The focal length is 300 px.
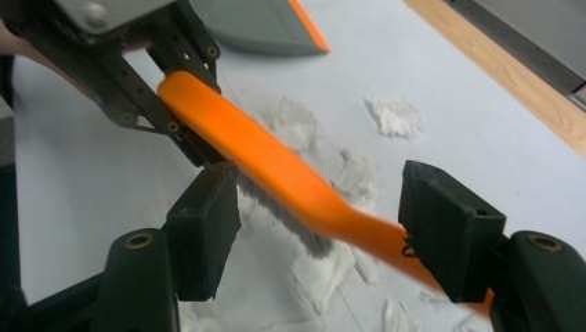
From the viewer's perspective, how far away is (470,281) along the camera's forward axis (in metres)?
0.071

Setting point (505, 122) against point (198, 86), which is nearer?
point (198, 86)

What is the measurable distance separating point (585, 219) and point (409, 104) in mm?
189

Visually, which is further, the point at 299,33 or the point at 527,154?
the point at 299,33

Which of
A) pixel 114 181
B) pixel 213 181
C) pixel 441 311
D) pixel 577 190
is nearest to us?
pixel 213 181

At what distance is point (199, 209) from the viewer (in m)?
0.070

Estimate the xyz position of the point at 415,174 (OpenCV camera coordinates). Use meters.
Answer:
(0.037, 0.003, 0.090)

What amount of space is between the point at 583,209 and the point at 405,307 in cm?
20.7

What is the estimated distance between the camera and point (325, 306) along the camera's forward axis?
21.4 cm

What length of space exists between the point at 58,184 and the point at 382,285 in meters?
0.273

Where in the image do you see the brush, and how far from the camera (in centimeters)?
(277,177), 13.0 centimeters

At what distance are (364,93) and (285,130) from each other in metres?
0.116

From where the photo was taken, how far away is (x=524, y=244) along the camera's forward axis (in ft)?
0.208

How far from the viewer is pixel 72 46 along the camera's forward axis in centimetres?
12.8

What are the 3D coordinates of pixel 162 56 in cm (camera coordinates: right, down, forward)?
(-6.8, -5.7, 15.5)

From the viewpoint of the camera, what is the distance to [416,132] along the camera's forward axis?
1.007 feet

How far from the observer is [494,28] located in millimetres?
1549

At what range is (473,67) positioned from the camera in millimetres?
374
